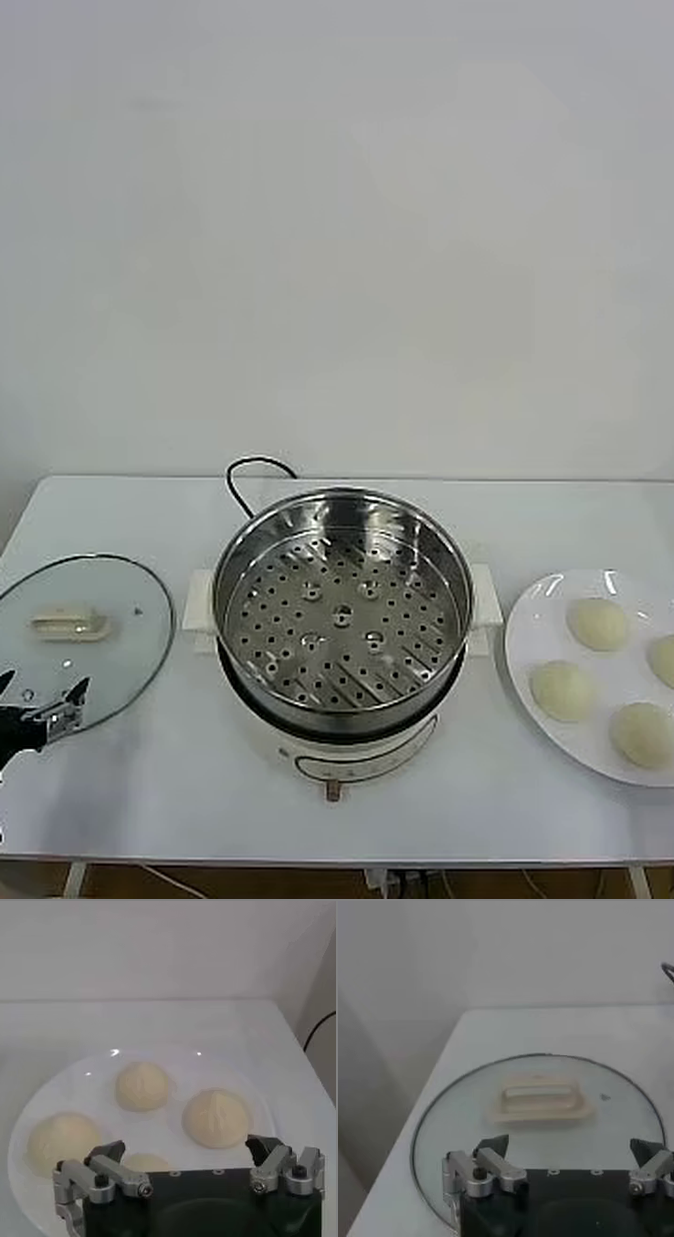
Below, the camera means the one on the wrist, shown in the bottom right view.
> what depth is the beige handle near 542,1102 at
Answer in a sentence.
In this image, the depth of the beige handle near 542,1102 is roughly 12.2 inches.
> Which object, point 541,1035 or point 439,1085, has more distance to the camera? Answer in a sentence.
Between point 541,1035 and point 439,1085, the greater distance from the camera belongs to point 541,1035.
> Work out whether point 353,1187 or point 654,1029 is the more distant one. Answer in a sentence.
As for point 353,1187 and point 654,1029, the farther away is point 353,1187.
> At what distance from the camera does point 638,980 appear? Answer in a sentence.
The camera is separated from point 638,980 by 21.1 inches.
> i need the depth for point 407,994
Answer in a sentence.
In this image, the depth of point 407,994 is roughly 23.7 inches.
